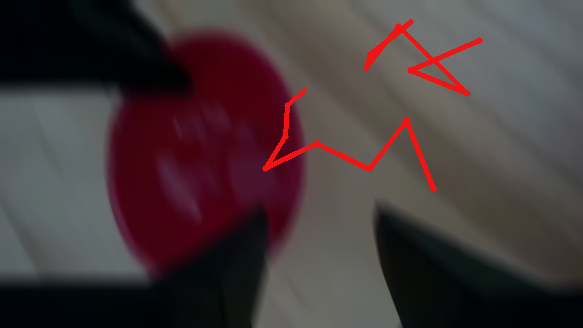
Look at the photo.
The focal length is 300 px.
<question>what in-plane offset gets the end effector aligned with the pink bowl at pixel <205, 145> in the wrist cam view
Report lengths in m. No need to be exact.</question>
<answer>Approximately 0.06 metres left and 0.01 metres up.</answer>
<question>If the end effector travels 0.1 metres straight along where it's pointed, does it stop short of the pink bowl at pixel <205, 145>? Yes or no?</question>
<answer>No.</answer>
